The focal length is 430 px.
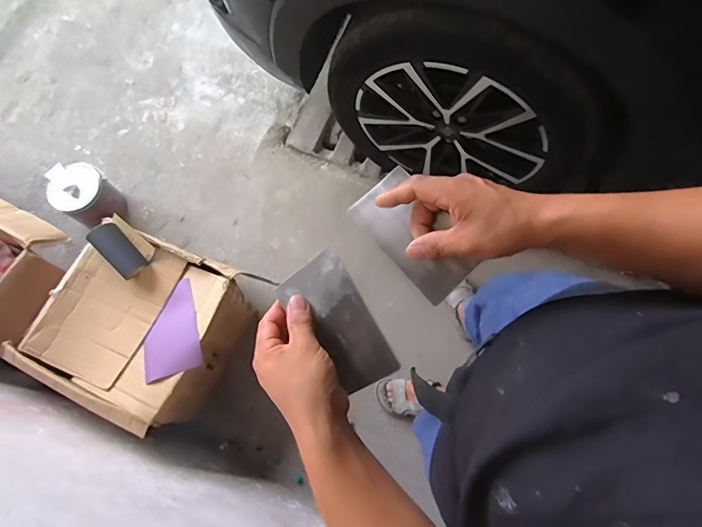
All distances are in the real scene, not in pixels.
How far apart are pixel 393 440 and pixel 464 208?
103.5 centimetres

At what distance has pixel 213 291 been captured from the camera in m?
1.07

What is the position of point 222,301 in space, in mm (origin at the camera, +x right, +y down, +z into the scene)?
(-310, 92, 1048)

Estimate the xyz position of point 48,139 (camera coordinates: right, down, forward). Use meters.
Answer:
(-1.098, -0.451, 1.586)

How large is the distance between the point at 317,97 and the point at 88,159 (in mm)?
851

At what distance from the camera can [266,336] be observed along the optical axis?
1.328 ft

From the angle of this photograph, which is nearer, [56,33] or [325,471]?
[325,471]

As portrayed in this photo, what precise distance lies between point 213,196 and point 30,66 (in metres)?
0.96

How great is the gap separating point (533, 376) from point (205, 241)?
1306mm

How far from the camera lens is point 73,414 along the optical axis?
3.395 ft

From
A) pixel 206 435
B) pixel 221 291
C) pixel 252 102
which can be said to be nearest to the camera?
pixel 221 291

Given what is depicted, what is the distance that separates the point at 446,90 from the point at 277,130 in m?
0.71

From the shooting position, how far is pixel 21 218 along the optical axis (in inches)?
46.15

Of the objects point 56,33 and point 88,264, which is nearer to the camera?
point 88,264

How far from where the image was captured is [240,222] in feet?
4.84

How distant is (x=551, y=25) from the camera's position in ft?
2.48

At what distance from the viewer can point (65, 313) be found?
1054 mm

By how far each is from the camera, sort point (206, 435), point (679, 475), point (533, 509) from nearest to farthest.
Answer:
point (679, 475) < point (533, 509) < point (206, 435)

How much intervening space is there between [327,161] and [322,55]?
1.496ft

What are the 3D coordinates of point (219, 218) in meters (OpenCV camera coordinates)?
(-0.446, -0.154, 1.477)

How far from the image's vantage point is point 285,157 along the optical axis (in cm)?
154.9

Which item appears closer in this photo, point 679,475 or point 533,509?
point 679,475

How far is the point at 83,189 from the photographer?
1.35 metres
